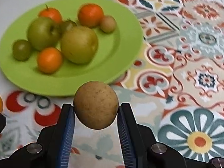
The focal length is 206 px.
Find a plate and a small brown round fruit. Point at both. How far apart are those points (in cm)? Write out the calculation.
Plate: at (126, 42), depth ≈ 28.8 cm
Small brown round fruit: at (96, 105), depth ≈ 10.9 cm
Difference across the image ≈ 6.2 cm
Depth difference = 28.8 − 10.9 = 17.9 cm
Total distance = √(difference across the image² + depth difference²) = √(6.2² + 17.9²) = 18.9 cm
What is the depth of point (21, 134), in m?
0.212
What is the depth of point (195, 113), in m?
0.215
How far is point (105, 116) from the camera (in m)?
0.109
